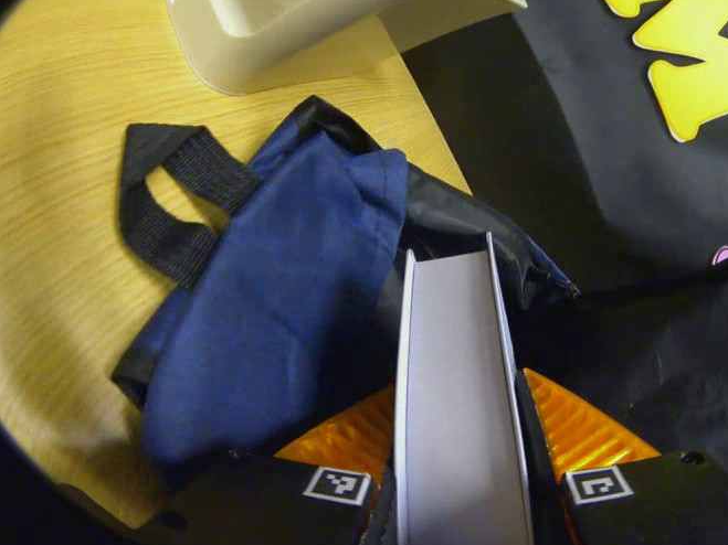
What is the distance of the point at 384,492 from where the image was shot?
0.073m

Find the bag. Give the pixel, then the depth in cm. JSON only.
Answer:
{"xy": [288, 312], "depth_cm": 13.6}

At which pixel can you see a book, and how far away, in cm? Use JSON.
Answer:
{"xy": [460, 424], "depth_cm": 9.2}

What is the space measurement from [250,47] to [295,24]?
0.083 feet

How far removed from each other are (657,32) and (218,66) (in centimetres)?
58.4

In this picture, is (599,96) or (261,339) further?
(599,96)

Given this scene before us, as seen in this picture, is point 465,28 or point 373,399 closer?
point 373,399

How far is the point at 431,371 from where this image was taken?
109 millimetres

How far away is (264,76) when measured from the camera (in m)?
0.152

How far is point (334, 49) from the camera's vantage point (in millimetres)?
159

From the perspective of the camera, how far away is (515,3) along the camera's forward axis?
171 millimetres

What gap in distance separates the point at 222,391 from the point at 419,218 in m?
0.151

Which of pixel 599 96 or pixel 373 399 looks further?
pixel 599 96

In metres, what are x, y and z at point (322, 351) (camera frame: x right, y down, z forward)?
(-0.019, 0.037, 0.143)

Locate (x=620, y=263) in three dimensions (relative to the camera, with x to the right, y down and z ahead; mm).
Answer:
(409, -9, 454)

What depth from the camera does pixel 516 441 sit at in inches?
3.20

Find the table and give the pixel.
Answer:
(45,169)

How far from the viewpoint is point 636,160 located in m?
0.371

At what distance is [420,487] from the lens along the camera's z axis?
0.081 metres

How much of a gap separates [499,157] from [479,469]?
48.9 centimetres
